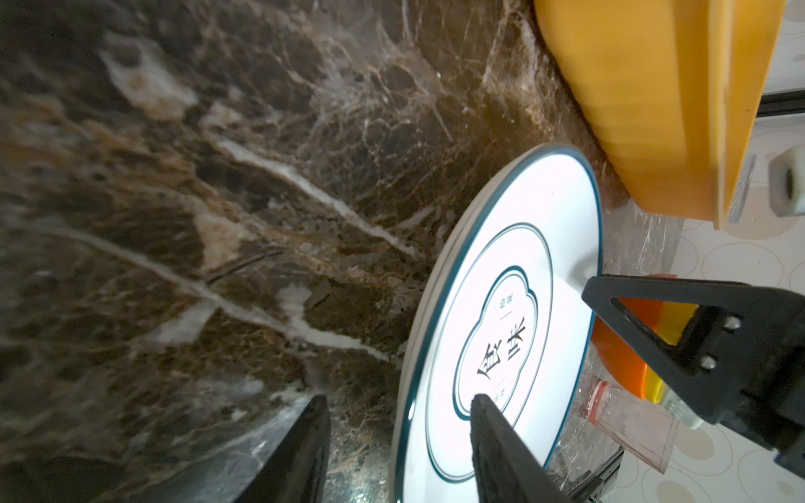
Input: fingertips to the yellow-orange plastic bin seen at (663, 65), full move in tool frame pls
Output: right by 119 mm; up by 101 mm; forward by 83 mm
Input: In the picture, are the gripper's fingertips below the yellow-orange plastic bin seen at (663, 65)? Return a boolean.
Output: true
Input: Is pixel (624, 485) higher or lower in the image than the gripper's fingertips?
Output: lower
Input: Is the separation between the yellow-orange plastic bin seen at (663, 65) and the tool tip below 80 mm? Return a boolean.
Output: false
